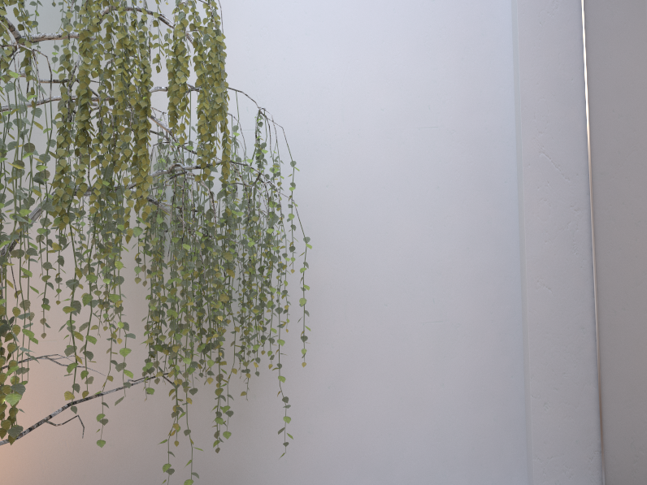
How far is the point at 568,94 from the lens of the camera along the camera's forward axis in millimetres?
2848

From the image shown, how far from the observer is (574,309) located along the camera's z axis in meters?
2.71

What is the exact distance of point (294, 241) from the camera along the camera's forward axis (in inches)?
123

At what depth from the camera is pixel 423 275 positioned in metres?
3.01

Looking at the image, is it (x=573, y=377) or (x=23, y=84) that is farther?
(x=23, y=84)

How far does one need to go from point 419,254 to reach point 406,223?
0.15m

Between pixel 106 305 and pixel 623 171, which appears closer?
pixel 106 305

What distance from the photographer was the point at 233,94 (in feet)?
10.7

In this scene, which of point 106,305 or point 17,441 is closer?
point 106,305

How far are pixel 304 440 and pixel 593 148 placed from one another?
1723mm

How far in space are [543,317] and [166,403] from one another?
1.60 m

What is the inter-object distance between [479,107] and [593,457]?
1638 millimetres

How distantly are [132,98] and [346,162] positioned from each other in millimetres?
1283

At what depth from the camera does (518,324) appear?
292 centimetres

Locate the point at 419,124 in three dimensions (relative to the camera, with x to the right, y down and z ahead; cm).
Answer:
(41, -53, 312)

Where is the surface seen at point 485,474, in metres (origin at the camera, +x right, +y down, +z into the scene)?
(0.69, 1.00, 2.84)

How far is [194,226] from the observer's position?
7.73 ft

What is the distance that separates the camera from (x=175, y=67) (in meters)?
2.15

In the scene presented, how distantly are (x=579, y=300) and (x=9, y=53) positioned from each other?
207cm

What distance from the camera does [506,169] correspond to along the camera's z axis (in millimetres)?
3027

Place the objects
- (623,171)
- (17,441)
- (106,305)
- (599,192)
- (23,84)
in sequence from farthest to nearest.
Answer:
(23,84), (17,441), (599,192), (623,171), (106,305)

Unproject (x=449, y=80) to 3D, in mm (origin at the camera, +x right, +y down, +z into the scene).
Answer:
(552, -739, 3129)

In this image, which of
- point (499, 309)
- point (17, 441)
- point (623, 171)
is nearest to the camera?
point (623, 171)
